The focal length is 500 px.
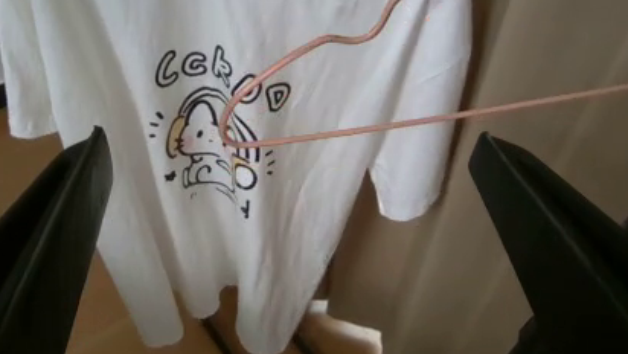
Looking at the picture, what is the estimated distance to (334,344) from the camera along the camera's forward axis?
1.169 meters

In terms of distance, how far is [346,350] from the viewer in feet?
3.820

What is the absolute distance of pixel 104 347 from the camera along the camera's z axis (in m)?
1.110

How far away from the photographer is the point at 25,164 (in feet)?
4.658
